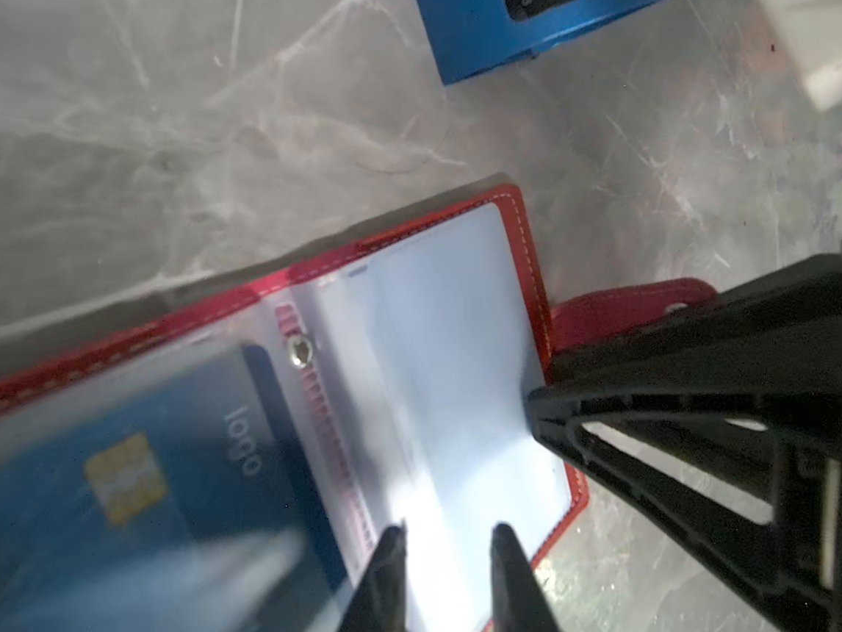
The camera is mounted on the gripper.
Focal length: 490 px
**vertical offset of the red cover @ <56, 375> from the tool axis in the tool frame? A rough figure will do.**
Just 4 centimeters up.

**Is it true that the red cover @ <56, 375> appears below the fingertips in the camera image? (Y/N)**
N.

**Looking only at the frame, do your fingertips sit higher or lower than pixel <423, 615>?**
In the frame, the fingertips appear higher than pixel <423, 615>.

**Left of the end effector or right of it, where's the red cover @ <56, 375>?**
Should be left.

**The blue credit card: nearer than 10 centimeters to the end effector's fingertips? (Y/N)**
Y.

